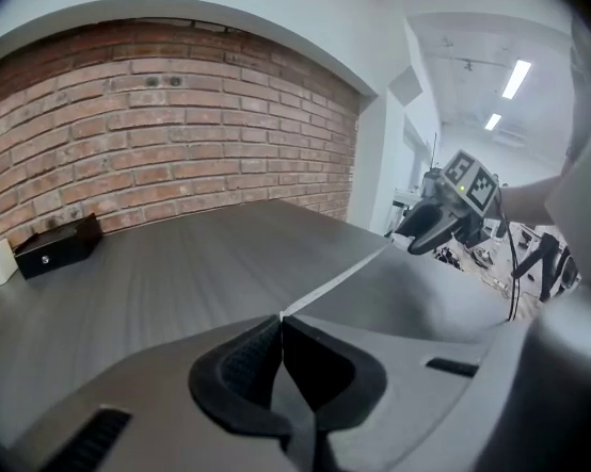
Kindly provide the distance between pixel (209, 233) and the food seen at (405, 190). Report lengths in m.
This photo doesn't show any food.
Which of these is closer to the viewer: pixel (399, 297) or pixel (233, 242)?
Pixel (399, 297)
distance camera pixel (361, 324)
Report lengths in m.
Roughly 0.177 metres
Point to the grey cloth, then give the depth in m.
I don't see the grey cloth anywhere in the frame.
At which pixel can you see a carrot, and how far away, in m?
I don't see any carrot in this image.
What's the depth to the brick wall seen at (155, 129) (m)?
Roughly 0.328 metres
